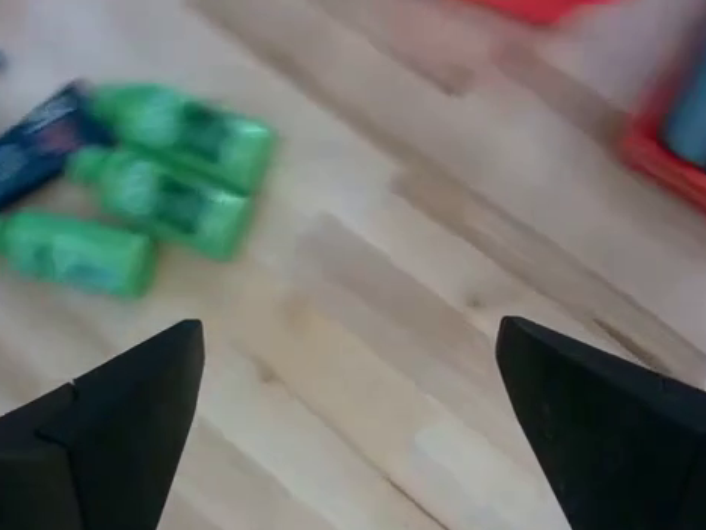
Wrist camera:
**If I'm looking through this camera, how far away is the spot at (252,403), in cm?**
Around 26.8 cm

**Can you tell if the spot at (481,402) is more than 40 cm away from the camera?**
No

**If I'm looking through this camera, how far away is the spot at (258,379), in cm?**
Around 26.8 cm

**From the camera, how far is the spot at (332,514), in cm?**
Around 26.7 cm

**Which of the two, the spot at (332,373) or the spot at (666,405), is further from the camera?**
The spot at (332,373)

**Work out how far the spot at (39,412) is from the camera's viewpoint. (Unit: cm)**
Around 6.2 cm

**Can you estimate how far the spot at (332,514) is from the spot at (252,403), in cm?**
Around 7.4 cm

